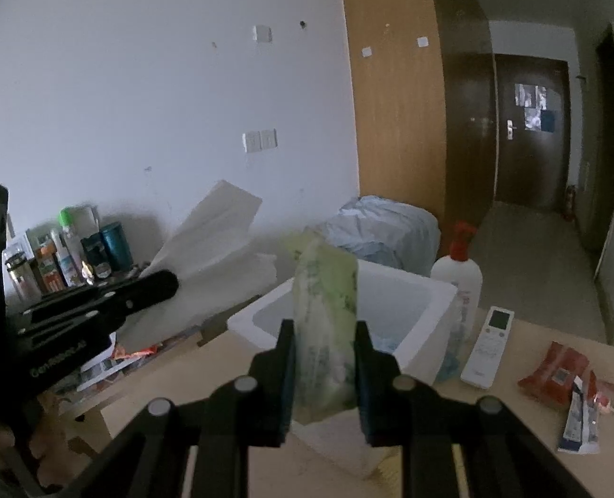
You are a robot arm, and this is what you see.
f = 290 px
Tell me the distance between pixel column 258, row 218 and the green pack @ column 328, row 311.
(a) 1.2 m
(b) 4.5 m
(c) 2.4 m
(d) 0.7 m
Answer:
a
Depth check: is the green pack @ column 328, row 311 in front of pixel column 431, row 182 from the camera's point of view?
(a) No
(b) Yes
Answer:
b
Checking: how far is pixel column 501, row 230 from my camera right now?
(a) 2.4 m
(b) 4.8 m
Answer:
a
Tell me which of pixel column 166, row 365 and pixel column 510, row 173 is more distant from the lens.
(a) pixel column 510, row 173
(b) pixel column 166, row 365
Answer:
a
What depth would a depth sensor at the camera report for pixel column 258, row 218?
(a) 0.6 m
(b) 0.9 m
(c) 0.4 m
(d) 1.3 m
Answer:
d
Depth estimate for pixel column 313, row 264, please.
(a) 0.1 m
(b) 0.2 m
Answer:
a
